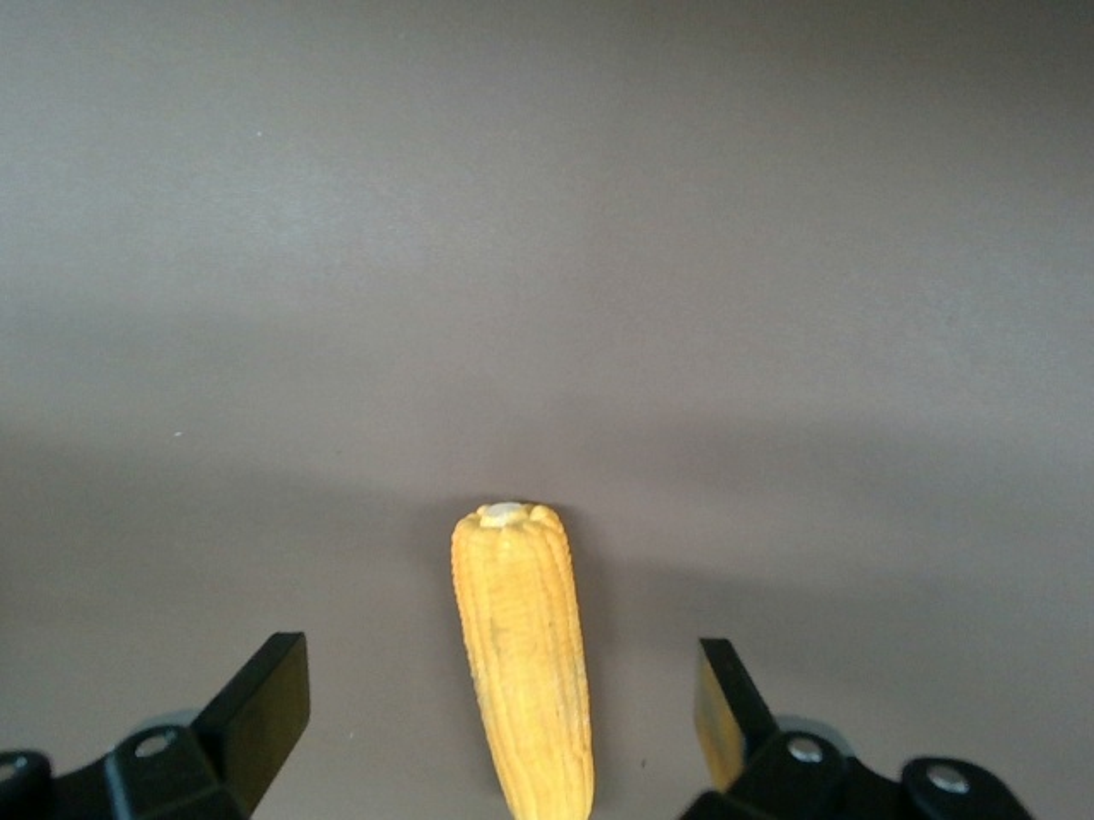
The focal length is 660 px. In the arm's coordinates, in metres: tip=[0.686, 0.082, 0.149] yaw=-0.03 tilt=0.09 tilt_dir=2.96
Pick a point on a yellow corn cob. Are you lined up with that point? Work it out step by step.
Yellow corn cob: pixel (510, 547)
Going straight down, the gripper lands at: (546, 526)
Offset right in the image ≈ -0.014 m
Offset up in the image ≈ -0.006 m
Image right, in the arm's axes = (cos(yaw), sin(yaw)) = (cos(-0.03), sin(-0.03)) = (1.000, -0.030)
Image up, in the arm's axes = (-sin(yaw), cos(yaw)) = (0.030, 1.000)
Move = offset right × image right + offset up × image up = -0.014 × (1.000, -0.030) + (-0.006) × (0.030, 1.000) = (-0.014, -0.006) m
Target = tip + move = (0.686, 0.082) + (-0.014, -0.006) = (0.672, 0.076) m
Length of the move = √((-0.014)² + (-0.006)²) = 0.015 m
Lined up (within 0.02 m)? 0.015 < 0.02, so yes
